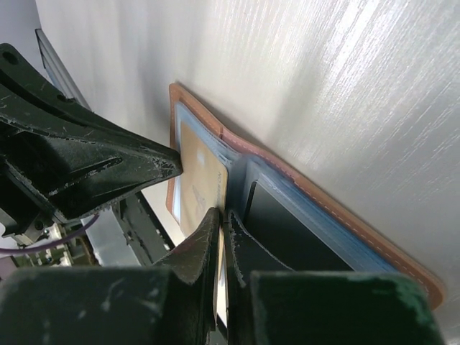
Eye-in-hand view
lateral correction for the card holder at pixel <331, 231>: right
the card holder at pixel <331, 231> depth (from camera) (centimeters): 9.7
